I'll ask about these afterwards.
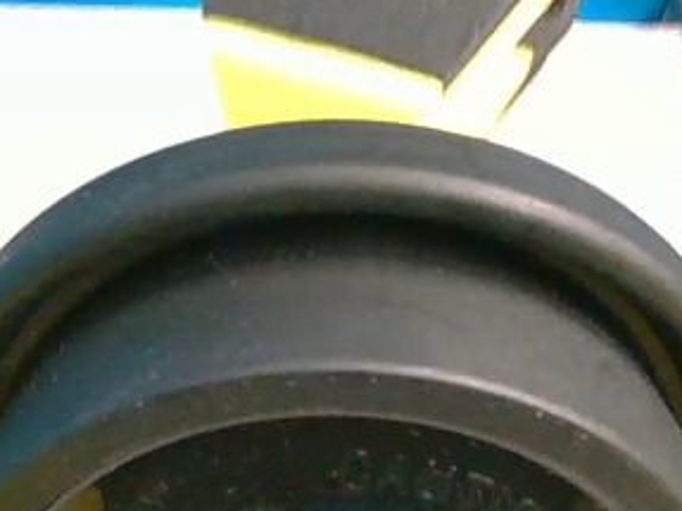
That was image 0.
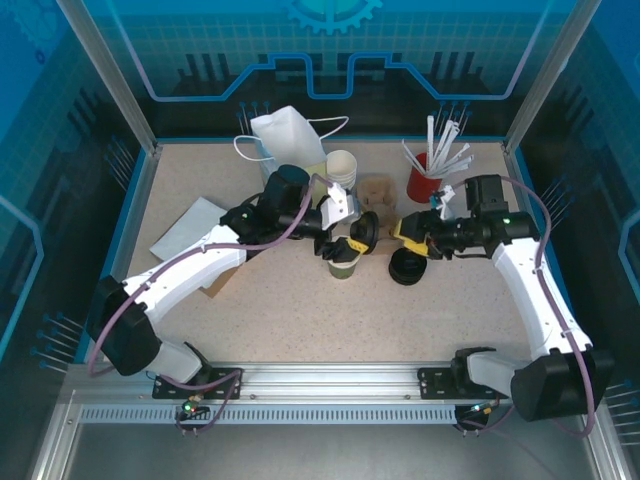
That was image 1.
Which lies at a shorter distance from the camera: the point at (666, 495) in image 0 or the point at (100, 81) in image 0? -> the point at (666, 495) in image 0
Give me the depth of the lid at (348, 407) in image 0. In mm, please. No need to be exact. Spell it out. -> sixty-six millimetres
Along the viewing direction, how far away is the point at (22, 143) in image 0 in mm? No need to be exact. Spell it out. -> five hundred thirty-five millimetres
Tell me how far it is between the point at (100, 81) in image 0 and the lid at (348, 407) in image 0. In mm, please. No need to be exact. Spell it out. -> five hundred forty millimetres
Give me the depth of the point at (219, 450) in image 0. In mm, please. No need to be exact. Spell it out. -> seventy-four millimetres
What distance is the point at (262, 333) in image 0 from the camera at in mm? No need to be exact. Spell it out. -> sixty-eight millimetres
